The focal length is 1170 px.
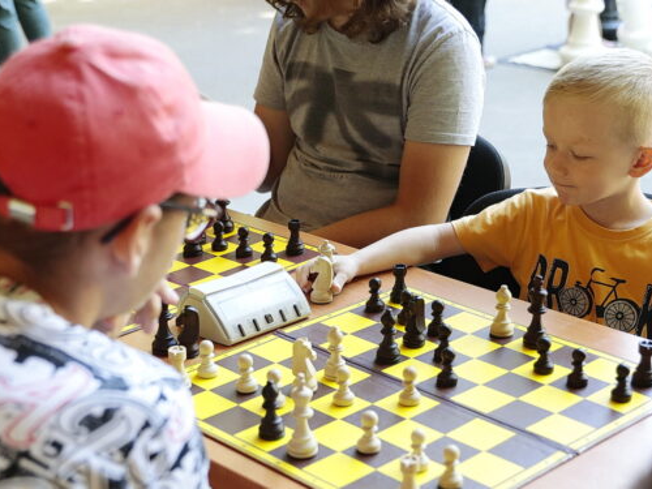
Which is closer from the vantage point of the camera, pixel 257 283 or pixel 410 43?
pixel 257 283

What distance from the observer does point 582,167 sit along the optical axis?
80.5 inches

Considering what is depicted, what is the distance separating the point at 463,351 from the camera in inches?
67.8

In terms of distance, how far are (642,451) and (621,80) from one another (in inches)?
32.1

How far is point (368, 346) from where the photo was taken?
1758 mm

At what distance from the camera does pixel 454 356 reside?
5.28 ft

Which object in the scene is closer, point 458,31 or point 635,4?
point 458,31

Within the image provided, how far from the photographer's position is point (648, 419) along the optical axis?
1.51 meters

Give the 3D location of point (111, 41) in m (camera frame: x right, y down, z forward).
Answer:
(-0.19, -0.18, 1.03)

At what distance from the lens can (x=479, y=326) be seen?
1.81m

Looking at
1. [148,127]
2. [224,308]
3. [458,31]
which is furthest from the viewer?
[458,31]

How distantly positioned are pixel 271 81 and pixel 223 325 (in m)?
1.00

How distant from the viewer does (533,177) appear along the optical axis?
471 centimetres

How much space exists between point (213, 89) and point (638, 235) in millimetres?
4310

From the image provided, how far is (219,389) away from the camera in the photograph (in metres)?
1.63

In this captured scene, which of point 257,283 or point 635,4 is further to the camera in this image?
point 635,4

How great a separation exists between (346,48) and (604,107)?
0.66 m

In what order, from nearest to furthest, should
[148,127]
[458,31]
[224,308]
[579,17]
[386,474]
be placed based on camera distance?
[148,127] < [386,474] < [224,308] < [458,31] < [579,17]

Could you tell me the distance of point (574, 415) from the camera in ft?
4.99

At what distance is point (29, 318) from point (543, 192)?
1395mm

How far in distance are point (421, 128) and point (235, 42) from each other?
5.18 metres

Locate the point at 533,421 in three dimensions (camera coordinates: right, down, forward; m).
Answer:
(0.27, 0.23, 1.51)

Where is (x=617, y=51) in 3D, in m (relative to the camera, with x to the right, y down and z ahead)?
(0.53, -0.35, 2.12)
